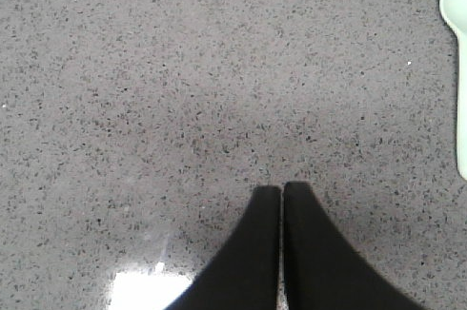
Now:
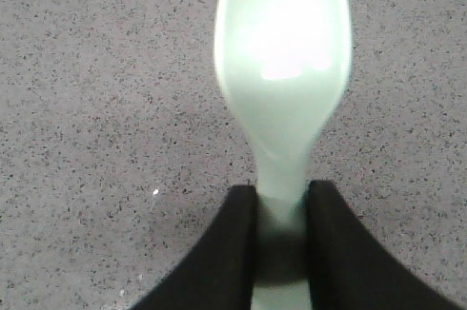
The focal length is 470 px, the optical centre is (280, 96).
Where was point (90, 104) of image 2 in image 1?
[215, 28]
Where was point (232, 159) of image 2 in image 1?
[363, 113]
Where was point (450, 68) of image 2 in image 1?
out of view
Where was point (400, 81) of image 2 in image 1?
out of view
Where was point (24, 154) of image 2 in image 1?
[141, 69]
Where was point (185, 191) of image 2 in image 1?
[308, 139]
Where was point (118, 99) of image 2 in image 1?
[246, 27]
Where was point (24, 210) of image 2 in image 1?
[135, 128]
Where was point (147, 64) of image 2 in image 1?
out of view
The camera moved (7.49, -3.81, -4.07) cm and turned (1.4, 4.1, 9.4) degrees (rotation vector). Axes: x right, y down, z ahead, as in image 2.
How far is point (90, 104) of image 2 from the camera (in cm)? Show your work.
Same point in image 1: (215, 28)
Lens distortion: small
Without the rotation = (215, 28) rotated by (-1.4, -4.1, -9.4) degrees = (171, 53)
Parallax in x = 171 - 90 = 81 px
Pixels from centre = 171 - 280 = -109 px
Depth = (focal length · move right - pixels from centre · move ahead) / parallax = (470 · 7.49 - (-109) · (-4.07)) / 81 = (3520.3 - 443.63) / 81 = 3076.67 / 81 = 38.0 cm
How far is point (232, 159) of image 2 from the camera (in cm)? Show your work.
Same point in image 1: (363, 113)
Lens distortion: small
Without the rotation = (363, 113) rotated by (-1.4, -4.1, -9.4) degrees = (331, 113)
Parallax in x = 331 - 232 = 99 px
Pixels from centre = 331 - 280 = 51 px
Depth = (focal length · move right - pixels from centre · move ahead) / parallax = (470 · 7.49 - 51 · (-4.07)) / 99 = (3520.3 - (-207.57)) / 99 = 3727.87 / 99 = 37.7 cm
